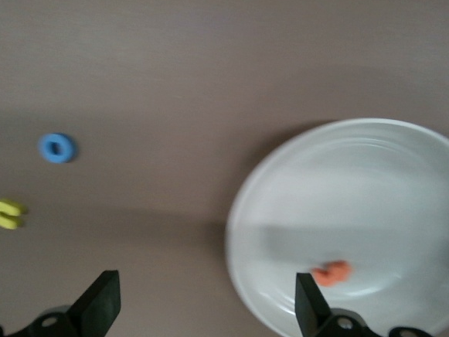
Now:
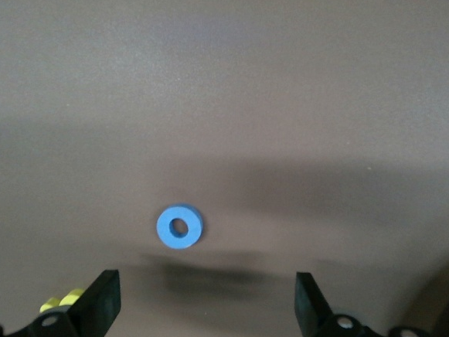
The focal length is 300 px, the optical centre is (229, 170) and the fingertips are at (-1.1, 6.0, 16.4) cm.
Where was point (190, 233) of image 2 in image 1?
[65, 153]
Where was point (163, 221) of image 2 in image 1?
[42, 143]
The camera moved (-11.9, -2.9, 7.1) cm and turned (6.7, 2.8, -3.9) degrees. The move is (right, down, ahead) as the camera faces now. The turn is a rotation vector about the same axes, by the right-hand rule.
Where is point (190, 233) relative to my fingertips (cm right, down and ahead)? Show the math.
Match in image 1: (65, 153)
Lens distortion: small
Without the rotation = (65, 153) rotated by (-6.7, -2.8, 3.9) degrees = (46, 176)
Parallax in x = 46 - 190 = -144 px
Pixels from centre = 46 - 229 = -183 px
Depth = (focal length * move right - pixels from centre * move ahead) / parallax = (300 * (-11.9) - (-183) * 7.1) / (-144) = (-3570 - (-1299.3)) / (-144) = -2270.7 / (-144) = 15.8 cm
Right of the camera = (x - centre x) * depth / focal length = (190 - 229) * 15.8 / 300 = -2.1 cm
Down from the camera = (y - centre y) * depth / focal length = (233 - 170) * 15.8 / 300 = 3.3 cm
From the fingertips = (right, down, depth) - fingertips = (-2.1, 3.3, 15.8) - (-1.1, 6.0, 16.4) = (-1.0, -2.7, -0.6) cm
Between the fingers? no
